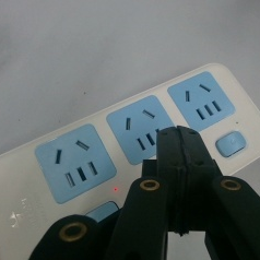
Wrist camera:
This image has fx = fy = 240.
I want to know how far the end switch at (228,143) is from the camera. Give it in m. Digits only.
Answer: 0.142
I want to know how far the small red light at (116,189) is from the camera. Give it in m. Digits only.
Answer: 0.126
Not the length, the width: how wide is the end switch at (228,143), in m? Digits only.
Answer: 0.012
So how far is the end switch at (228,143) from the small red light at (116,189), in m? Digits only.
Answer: 0.071
